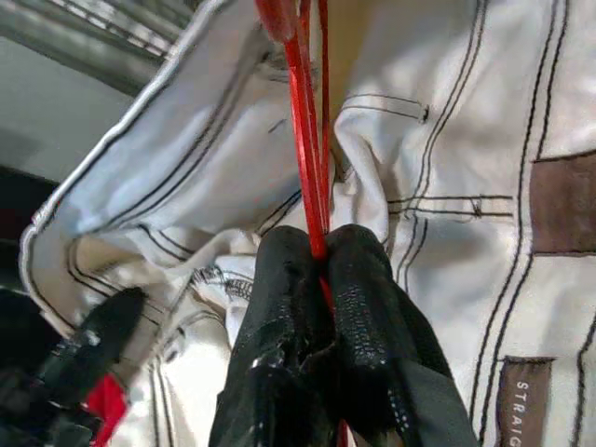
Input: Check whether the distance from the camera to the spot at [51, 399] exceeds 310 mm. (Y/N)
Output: N
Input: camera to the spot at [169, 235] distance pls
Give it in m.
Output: The camera is 0.226 m from the spot at [169, 235].
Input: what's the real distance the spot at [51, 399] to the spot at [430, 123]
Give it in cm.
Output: About 23.5 cm apart.
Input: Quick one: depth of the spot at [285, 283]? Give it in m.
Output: 0.071 m.
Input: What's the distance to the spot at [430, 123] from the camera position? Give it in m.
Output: The depth is 0.174 m.
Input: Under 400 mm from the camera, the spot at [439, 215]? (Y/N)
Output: Y
